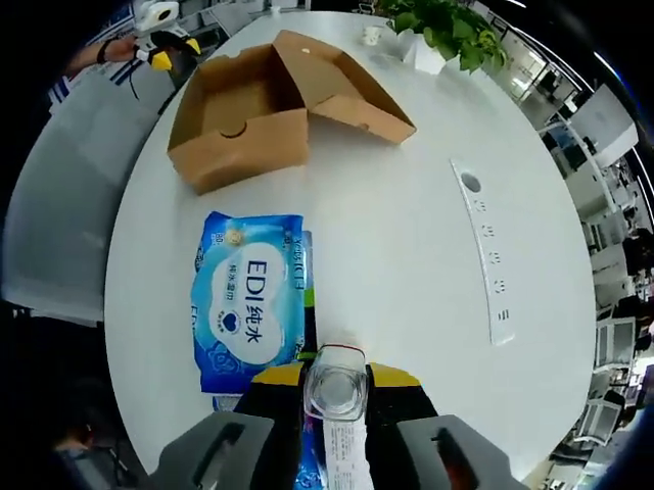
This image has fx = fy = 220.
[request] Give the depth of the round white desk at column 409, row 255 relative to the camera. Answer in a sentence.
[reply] Looking through the camera, the round white desk at column 409, row 255 is about 24.1 centimetres away.
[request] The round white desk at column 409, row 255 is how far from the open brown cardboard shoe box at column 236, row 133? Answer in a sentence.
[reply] From the open brown cardboard shoe box at column 236, row 133 to the round white desk at column 409, row 255 it is 23.2 centimetres.
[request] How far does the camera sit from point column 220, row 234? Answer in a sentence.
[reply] Measured from the camera, point column 220, row 234 is 18.3 centimetres away.
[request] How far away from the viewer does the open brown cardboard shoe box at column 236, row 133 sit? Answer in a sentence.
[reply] The depth of the open brown cardboard shoe box at column 236, row 133 is 17.2 centimetres.
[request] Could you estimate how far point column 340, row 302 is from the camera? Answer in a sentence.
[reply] Point column 340, row 302 is at a depth of 22.1 centimetres.
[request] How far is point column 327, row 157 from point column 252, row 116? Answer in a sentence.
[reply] The distance separating point column 327, row 157 and point column 252, row 116 is roughly 15.7 centimetres.
